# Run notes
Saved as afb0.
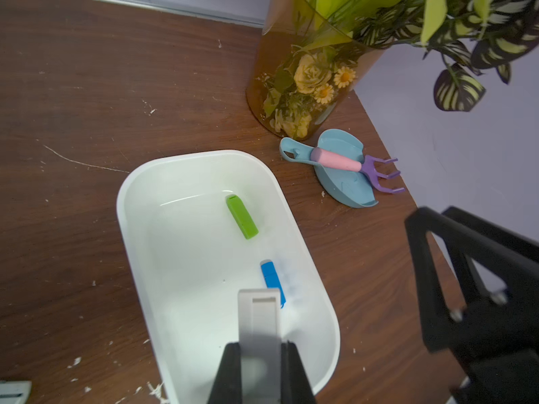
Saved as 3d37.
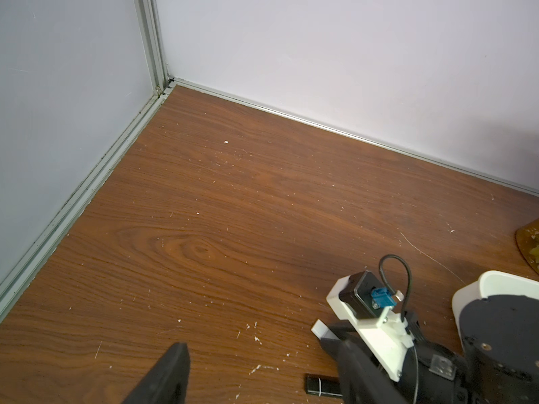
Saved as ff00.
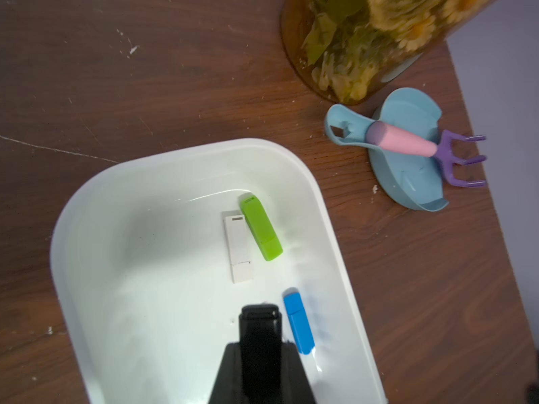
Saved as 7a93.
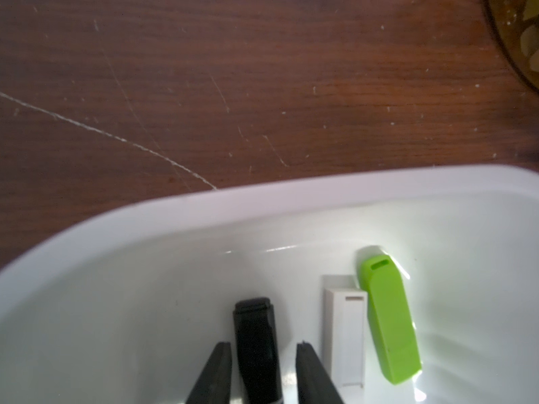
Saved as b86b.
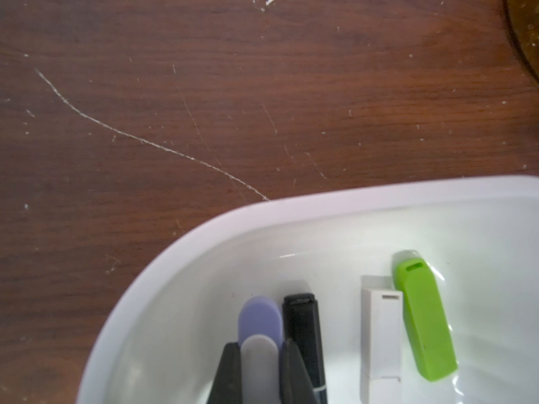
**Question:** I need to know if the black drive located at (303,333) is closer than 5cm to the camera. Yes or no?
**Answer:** no

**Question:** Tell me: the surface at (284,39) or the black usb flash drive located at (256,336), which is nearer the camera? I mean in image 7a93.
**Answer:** Pretty sure it's the black usb flash drive located at (256,336).

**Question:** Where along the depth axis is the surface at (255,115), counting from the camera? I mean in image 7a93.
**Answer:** It's roughly 10.6cm from the lens.

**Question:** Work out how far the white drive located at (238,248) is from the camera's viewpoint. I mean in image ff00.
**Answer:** Looks like 19.7cm.

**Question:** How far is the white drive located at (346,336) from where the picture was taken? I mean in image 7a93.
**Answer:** 9.9cm.

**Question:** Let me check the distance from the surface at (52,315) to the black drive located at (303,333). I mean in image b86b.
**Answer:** Best guess: 11.4cm.

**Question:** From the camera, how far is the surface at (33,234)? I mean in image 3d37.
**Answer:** It's about 32.3cm away.

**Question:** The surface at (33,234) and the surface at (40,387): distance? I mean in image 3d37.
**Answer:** That's roughly 20.2cm.

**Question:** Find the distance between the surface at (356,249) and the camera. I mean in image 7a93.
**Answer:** 10.6cm from the camera.

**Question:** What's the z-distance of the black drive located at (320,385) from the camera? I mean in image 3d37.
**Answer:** Its depth is about 27.0cm.

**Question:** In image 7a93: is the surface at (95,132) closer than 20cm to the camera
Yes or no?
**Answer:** yes

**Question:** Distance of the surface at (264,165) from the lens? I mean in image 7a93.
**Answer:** It's 10.6cm away.

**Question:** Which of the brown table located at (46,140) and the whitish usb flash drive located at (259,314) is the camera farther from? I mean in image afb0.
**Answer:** The brown table.

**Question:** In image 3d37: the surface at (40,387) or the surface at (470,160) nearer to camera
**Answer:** The surface at (40,387).

